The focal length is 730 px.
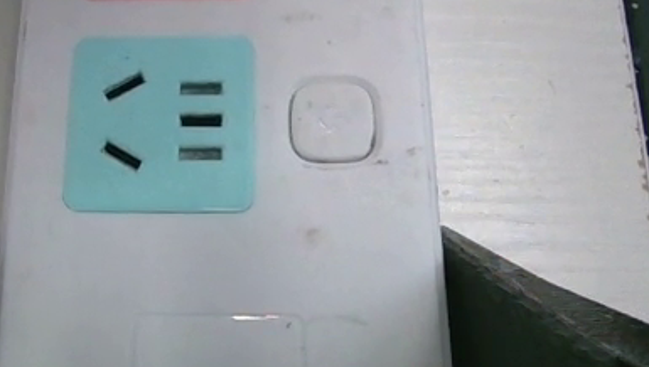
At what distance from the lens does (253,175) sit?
127 millimetres

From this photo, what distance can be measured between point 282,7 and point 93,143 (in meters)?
0.043

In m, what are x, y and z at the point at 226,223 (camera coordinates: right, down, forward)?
(-0.017, 0.007, 0.125)

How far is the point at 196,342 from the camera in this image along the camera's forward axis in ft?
0.391

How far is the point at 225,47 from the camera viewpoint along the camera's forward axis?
13.3cm

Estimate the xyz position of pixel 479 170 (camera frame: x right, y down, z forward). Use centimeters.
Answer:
(3.2, -0.3, 16.6)

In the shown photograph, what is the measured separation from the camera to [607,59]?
176 millimetres

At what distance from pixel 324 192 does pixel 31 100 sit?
0.056 m

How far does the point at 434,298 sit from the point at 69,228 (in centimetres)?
6.2

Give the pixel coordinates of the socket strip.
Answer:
(225, 300)

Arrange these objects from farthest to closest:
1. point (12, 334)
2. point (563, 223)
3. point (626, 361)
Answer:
1. point (563, 223)
2. point (12, 334)
3. point (626, 361)

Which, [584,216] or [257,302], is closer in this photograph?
[257,302]

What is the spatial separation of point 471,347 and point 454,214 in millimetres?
44

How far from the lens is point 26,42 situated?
0.130m

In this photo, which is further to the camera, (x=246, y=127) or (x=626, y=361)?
(x=246, y=127)

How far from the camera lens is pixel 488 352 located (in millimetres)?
117

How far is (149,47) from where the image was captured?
0.132 meters

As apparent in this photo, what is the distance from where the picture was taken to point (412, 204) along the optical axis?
0.423 feet
